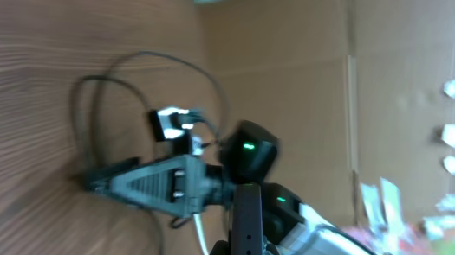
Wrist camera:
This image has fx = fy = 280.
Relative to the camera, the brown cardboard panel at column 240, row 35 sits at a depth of 85.6 cm.
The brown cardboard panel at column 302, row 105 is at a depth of 90.3 cm.
